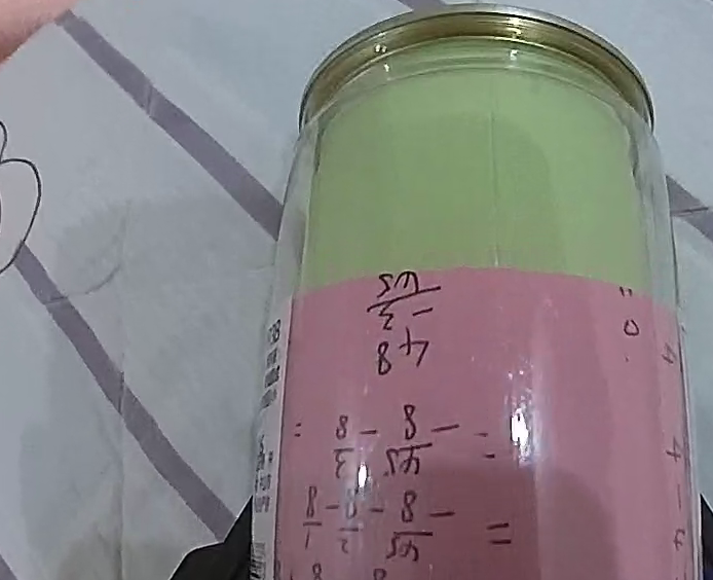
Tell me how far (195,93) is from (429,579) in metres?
0.15

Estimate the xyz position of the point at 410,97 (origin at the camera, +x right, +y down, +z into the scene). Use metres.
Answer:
(0.007, -0.028, 0.090)

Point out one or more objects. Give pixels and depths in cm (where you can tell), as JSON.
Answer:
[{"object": "clear can-shaped cup", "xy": [476, 471]}, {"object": "blue striped quilt", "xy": [75, 368], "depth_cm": 15.8}]

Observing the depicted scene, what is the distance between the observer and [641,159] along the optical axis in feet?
0.30

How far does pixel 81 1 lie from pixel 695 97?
206 mm

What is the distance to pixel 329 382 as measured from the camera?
0.08 metres

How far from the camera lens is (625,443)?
6.9cm

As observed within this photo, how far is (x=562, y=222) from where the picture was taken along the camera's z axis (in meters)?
0.08

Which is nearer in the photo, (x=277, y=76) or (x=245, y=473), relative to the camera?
(x=245, y=473)

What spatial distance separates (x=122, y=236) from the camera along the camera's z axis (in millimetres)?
165

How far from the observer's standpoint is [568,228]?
7.7 cm

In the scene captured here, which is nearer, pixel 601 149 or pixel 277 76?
pixel 601 149

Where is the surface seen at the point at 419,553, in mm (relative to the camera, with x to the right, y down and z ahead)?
(6, 29, 65)

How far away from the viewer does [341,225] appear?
8.8cm

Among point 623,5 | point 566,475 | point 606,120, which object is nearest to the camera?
point 566,475

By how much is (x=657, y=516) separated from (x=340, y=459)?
0.04 m

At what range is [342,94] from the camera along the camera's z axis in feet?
0.33
